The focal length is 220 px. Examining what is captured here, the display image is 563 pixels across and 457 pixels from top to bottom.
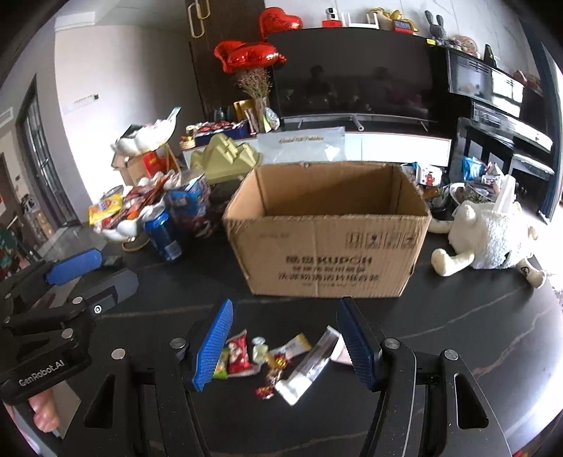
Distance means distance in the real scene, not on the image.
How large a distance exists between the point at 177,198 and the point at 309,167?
269 millimetres

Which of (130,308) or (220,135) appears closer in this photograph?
(130,308)

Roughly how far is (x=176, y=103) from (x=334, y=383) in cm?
360.5

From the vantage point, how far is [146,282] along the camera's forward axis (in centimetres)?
38.8

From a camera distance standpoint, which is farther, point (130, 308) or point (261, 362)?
point (130, 308)

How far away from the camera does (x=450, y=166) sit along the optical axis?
113.7 centimetres

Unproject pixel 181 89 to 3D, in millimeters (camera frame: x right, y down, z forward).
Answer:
(-1616, -2376, 2464)

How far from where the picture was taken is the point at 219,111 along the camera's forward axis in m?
1.483

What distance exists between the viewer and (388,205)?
34.2 cm

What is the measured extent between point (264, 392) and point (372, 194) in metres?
0.332

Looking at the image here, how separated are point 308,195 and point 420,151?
1.284 metres

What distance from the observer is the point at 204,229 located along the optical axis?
458mm

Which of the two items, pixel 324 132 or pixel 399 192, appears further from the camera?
pixel 324 132

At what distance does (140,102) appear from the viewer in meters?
1.846

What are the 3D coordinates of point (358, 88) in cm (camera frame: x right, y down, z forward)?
(52.9, -110.4, 120.8)

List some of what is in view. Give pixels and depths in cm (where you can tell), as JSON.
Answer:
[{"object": "yellow-white packet", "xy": [293, 346], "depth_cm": 25.4}, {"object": "plush sheep", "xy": [492, 236]}, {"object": "open cardboard box", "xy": [327, 246], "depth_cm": 23.7}, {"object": "long silver packet", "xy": [309, 366], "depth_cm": 22.6}, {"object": "TV", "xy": [352, 77], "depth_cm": 115.8}, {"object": "red packet", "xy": [239, 355], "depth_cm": 24.3}]

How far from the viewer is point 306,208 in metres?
0.377

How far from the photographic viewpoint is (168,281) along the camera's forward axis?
0.382 m
